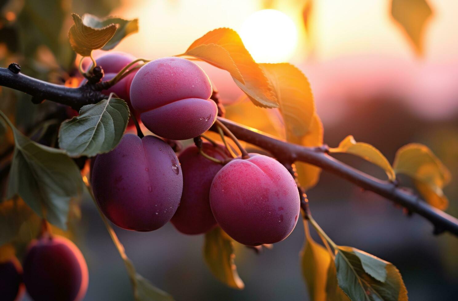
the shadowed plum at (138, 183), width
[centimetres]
~4.6 cm.
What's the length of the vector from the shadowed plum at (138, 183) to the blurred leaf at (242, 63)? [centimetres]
~8.6 cm.
